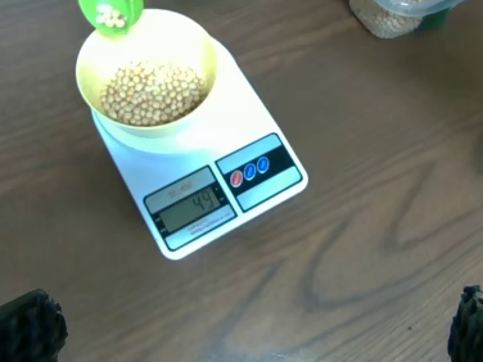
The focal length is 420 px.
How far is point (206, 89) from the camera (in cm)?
38.4
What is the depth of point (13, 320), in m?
0.08
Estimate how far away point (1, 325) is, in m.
0.08
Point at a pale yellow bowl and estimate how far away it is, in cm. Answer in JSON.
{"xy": [168, 39], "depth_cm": 38.4}
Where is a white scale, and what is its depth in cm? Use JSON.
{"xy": [211, 177], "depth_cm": 38.1}
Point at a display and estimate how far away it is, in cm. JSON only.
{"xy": [197, 204], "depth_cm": 37.4}
